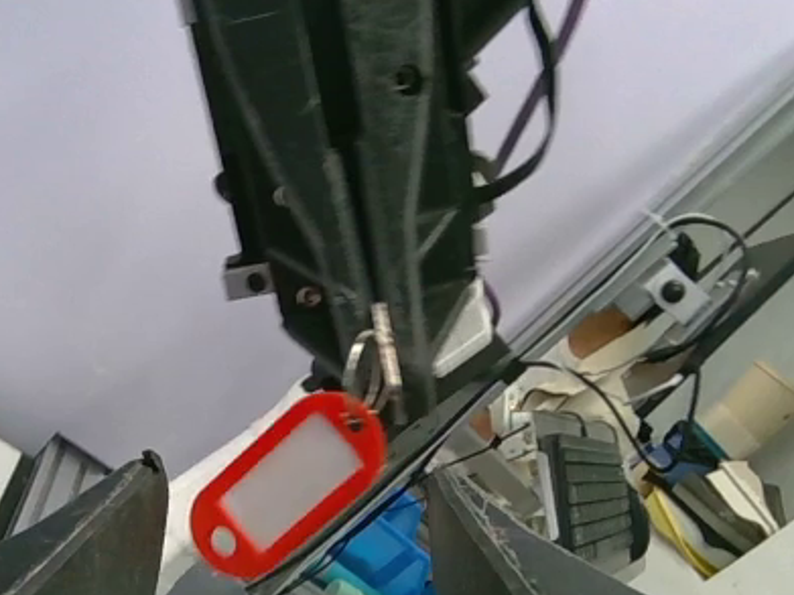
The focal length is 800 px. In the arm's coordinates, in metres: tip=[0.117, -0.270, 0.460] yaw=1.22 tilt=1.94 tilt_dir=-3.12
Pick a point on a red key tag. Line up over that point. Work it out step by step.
Red key tag: at (315, 459)
Going straight down, the gripper lands: below the picture
Offset right in the picture ~ 0.006 m
Offset up in the picture ~ 0.016 m
Picture right, in the arm's axes = (cos(yaw), sin(yaw)) = (cos(1.22), sin(1.22)) = (0.344, 0.939)
Picture up, in the arm's axes = (-sin(yaw), cos(yaw)) = (-0.939, 0.344)
Move = offset right * picture right + offset up * picture up = 0.006 * (0.344, 0.939) + 0.016 * (-0.939, 0.344) = (-0.013, 0.011) m
Goal = tip + move = (0.117, -0.270) + (-0.013, 0.011) = (0.104, -0.259) m
Length of the move = sqrt((-0.013)**2 + 0.011**2) = 0.017 m
Lined up before moving (within 0.02 m)? 0.017 < 0.02, so yes
